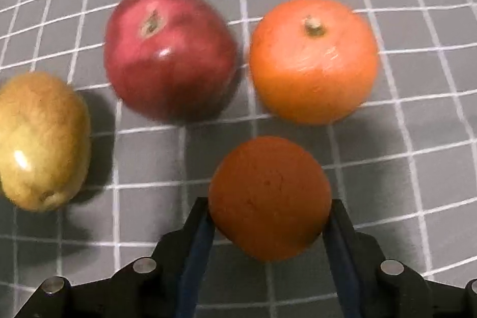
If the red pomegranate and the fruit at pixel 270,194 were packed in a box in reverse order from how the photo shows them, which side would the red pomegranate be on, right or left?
Right
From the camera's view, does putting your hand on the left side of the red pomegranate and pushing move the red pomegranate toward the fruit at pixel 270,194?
Yes
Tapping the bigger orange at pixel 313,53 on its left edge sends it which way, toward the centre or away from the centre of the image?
Away from the centre
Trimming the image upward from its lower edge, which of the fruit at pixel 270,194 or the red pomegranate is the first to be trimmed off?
The fruit
